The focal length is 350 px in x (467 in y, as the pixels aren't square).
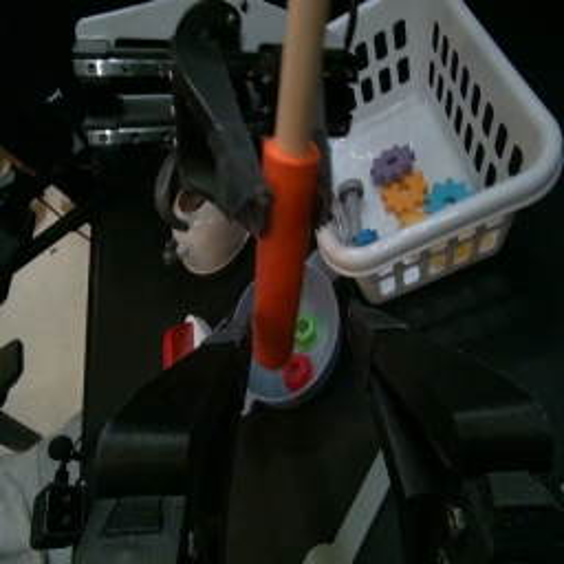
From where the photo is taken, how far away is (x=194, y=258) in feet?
1.663

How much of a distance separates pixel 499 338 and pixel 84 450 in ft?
1.659

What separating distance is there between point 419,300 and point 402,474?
11.38 inches

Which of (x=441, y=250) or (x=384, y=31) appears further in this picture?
(x=384, y=31)

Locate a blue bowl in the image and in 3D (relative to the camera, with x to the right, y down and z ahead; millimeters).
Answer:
[324,305], at (48, 18, 387)

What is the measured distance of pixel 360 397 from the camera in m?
0.350

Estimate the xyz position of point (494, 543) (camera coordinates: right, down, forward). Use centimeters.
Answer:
(3.9, 3.6, 6.3)

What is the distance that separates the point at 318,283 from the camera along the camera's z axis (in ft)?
1.277

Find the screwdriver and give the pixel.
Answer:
(278,256)

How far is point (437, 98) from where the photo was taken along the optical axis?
0.468m

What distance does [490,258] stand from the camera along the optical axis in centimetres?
35.9

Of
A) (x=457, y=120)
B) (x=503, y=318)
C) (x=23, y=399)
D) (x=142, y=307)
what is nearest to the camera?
(x=503, y=318)

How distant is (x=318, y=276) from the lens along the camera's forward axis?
15.21 inches

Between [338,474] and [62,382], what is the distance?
1.680m

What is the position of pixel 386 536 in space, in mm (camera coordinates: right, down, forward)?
(88, 160, 289)

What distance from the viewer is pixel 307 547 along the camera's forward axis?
0.309 meters

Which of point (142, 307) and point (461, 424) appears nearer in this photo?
point (461, 424)

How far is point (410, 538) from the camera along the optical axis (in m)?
0.099
